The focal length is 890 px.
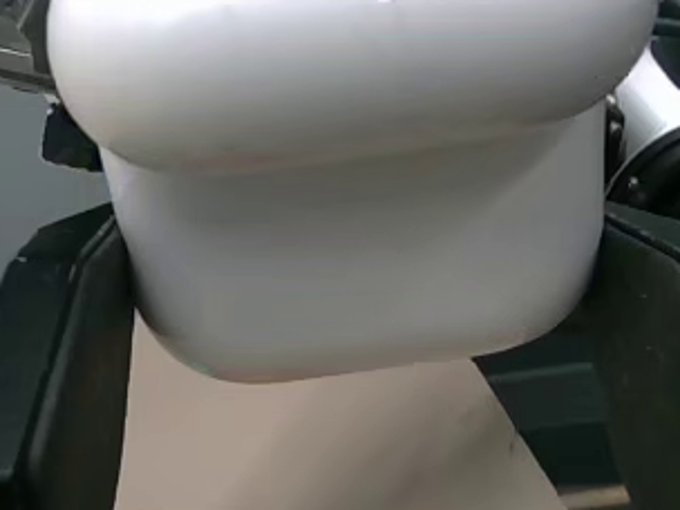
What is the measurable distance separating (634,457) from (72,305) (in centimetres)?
5.3

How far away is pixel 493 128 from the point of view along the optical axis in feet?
0.243

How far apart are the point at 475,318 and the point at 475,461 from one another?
266 millimetres

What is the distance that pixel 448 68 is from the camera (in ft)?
0.222

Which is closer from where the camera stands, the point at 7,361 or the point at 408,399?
the point at 7,361

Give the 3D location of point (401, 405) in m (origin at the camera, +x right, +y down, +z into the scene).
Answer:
(0.026, 0.066, 0.397)

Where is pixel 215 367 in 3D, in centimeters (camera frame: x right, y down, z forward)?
(-1.3, 1.2, 9.5)

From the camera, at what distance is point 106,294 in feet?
0.277

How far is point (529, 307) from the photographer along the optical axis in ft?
0.301

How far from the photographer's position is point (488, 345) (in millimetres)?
95

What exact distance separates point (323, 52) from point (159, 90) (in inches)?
0.51

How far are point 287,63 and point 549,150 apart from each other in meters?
0.030

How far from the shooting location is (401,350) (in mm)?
94

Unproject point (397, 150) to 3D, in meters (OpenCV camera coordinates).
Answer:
(0.005, -0.009, 0.076)

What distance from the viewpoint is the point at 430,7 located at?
6.6 cm

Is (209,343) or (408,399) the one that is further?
(408,399)

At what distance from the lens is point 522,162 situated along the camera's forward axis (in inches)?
3.31

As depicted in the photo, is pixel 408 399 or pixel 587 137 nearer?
pixel 587 137

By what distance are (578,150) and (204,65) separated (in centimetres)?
3.8

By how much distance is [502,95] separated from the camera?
0.231 ft

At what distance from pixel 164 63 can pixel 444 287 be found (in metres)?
0.038

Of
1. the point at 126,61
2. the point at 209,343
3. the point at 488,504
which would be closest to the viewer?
the point at 126,61

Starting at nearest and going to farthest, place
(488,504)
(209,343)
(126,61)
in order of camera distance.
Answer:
(126,61) < (209,343) < (488,504)
